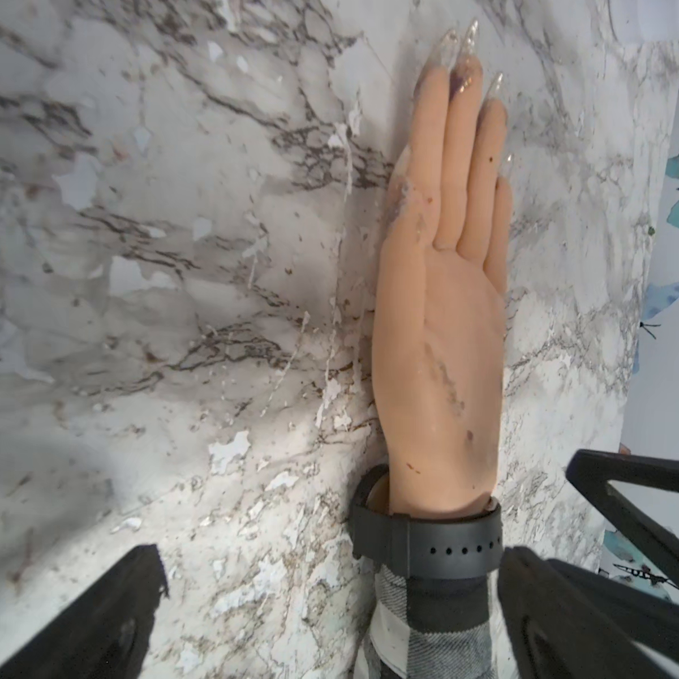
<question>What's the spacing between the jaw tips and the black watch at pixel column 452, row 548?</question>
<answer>8 centimeters.</answer>
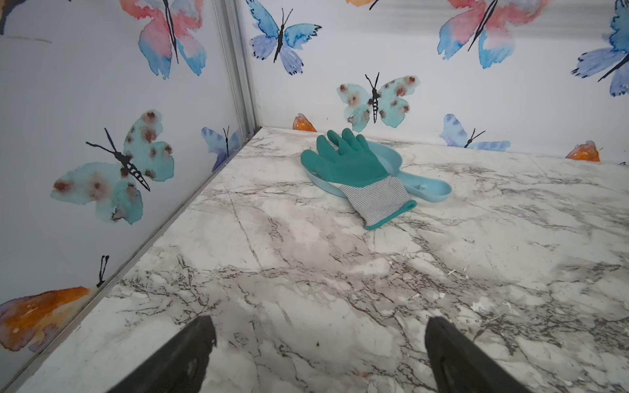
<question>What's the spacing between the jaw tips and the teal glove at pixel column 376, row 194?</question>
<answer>19 centimeters.</answer>
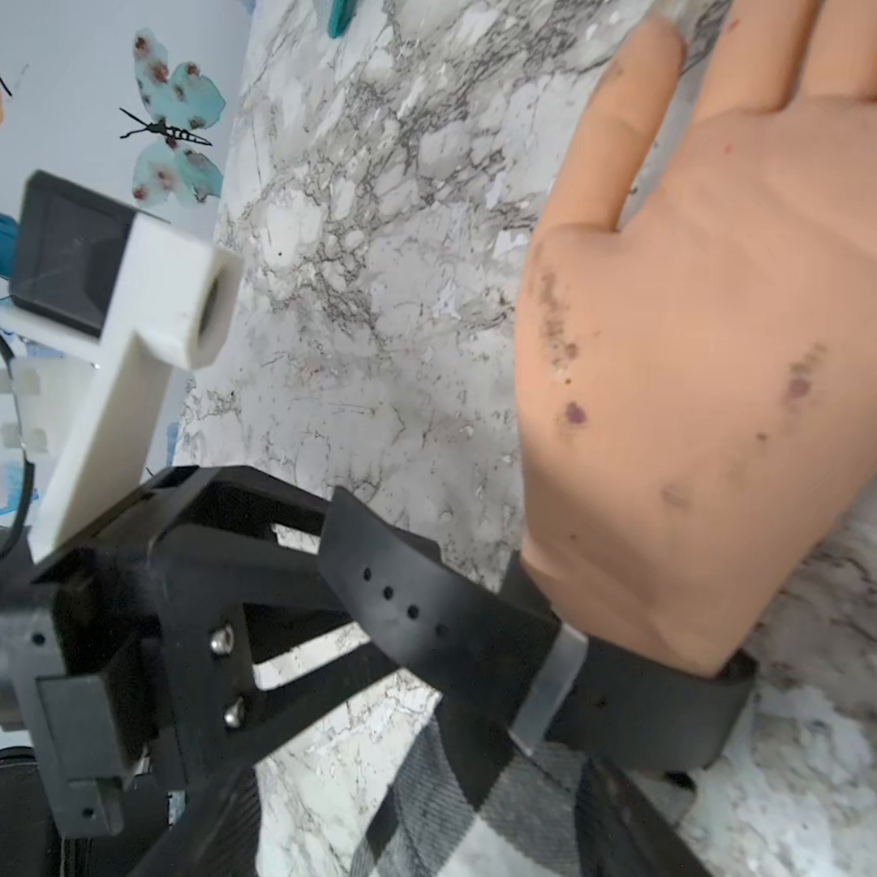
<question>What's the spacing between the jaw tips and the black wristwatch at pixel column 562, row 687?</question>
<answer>3 centimeters.</answer>
